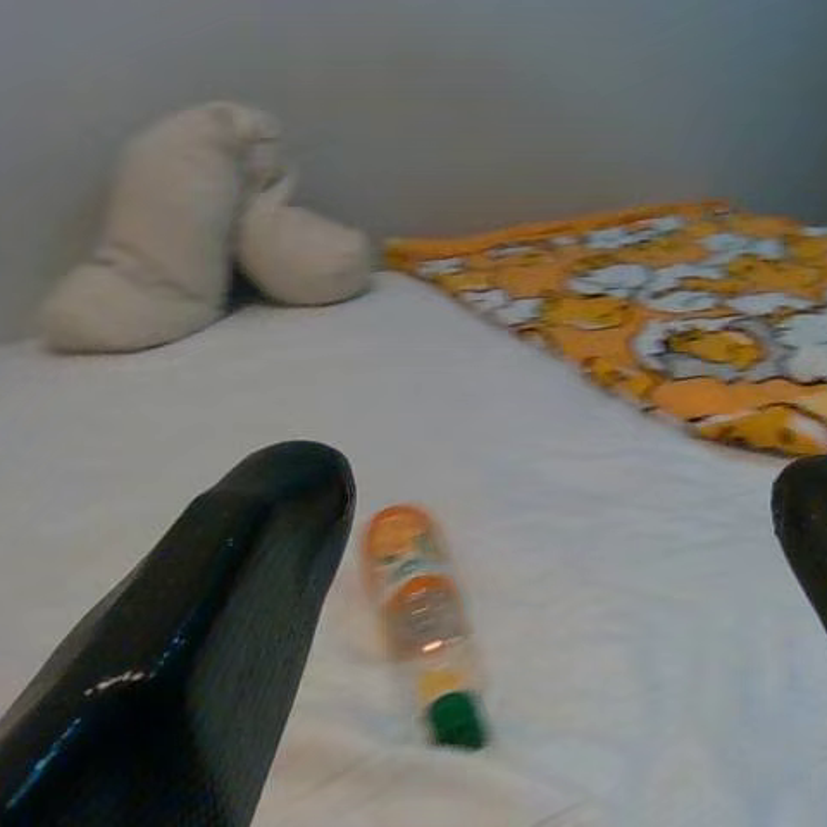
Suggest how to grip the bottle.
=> Grasp it gently around the middle.
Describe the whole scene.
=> A clear and orange bottle with a green cap lies on a white, sheet-like surface between two dark gripper fingers. Behind it are a beige, stuffed-looking object on the left and an orange patterned fabric item on the right, against a plain grey wall.
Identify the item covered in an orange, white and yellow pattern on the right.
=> It is a patterned piece of fabric, perhaps a blanket or a pillow.
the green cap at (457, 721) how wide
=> ~0.029 m
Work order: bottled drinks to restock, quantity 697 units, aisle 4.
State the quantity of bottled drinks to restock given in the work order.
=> 697 units
